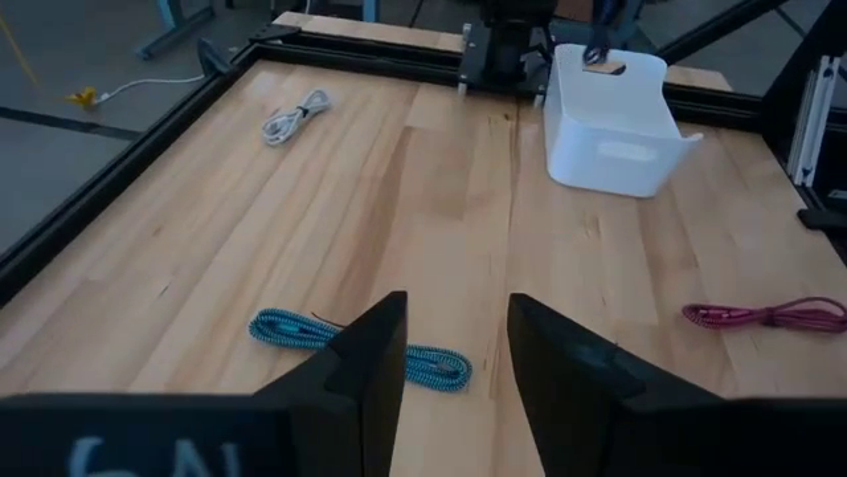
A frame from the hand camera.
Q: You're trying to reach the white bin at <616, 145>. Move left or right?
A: Should be right.
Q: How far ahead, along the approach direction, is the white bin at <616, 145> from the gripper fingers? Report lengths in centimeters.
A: Estimated 34.0 cm.
